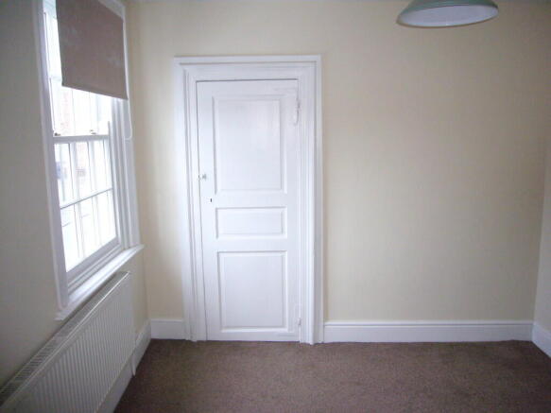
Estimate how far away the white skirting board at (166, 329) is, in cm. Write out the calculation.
Edges: (150, 329), (186, 329)
Actual size: about 27.1 cm
Apparent size = 186 - 150 = 36 px
Focal length: about 450 px
Depth = focal length * actual size / apparent size = 450 * 27.1 / 36 = 338.8 cm
